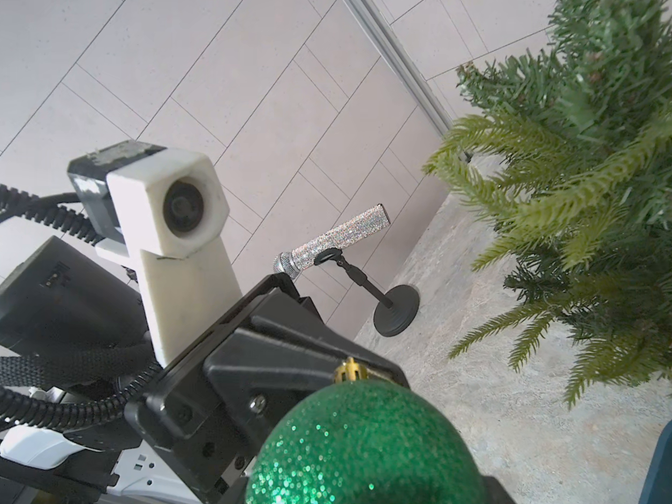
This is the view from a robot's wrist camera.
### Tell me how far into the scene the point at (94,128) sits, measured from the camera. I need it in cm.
65.4 centimetres

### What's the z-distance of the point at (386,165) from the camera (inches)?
33.9 inches

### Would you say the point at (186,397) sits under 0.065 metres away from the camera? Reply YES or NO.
NO

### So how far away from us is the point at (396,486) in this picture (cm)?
7.6 centimetres

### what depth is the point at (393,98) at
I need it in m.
0.840 metres

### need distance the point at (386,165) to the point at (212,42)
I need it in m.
0.410 metres

